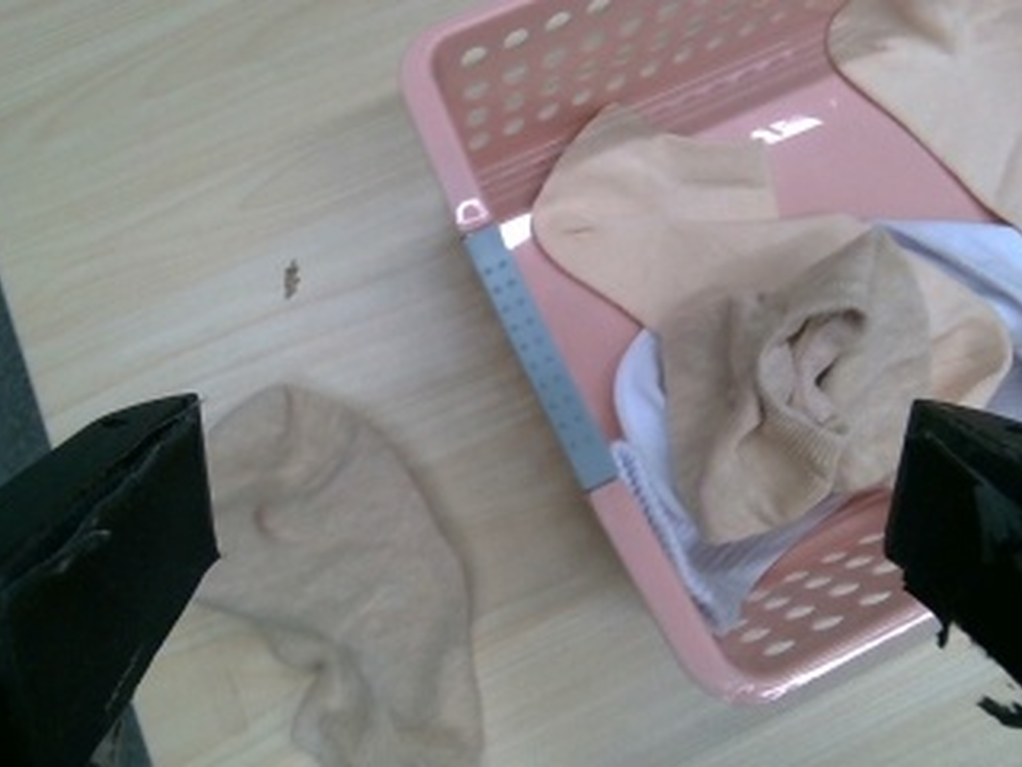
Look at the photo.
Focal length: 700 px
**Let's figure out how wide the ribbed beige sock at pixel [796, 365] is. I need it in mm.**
Somewhere near 90 mm.

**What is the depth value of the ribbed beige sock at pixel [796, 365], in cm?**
The camera is 22.1 cm from the ribbed beige sock at pixel [796, 365].

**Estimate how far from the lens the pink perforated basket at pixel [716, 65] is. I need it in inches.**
11.4 in, roughly.

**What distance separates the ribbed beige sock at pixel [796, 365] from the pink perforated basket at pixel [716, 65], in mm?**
~145 mm

